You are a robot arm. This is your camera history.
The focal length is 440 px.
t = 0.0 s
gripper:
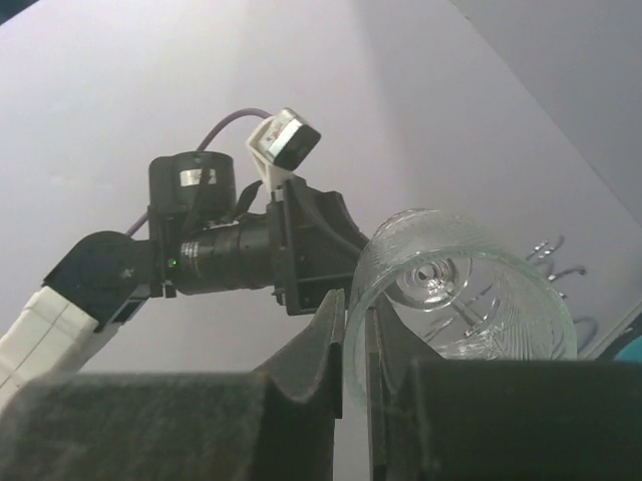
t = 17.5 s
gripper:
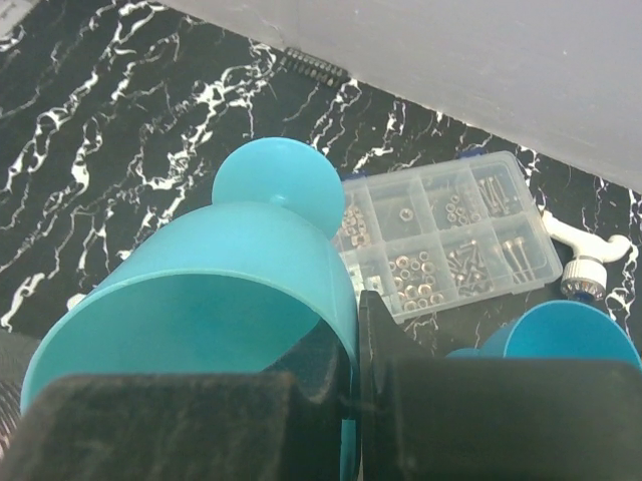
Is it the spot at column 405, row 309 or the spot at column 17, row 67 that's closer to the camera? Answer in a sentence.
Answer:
Looking at the spot at column 405, row 309 and the spot at column 17, row 67, what sits nearer the lens is the spot at column 405, row 309.
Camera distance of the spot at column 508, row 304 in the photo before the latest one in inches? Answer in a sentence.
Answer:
The camera is separated from the spot at column 508, row 304 in the photo before the latest one by 6.5 inches.
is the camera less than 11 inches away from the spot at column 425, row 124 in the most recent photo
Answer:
No
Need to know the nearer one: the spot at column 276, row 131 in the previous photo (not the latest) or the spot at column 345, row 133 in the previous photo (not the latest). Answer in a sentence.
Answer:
Comparing the spot at column 276, row 131 in the previous photo (not the latest) with the spot at column 345, row 133 in the previous photo (not the latest), the nearer to the camera is the spot at column 276, row 131 in the previous photo (not the latest).
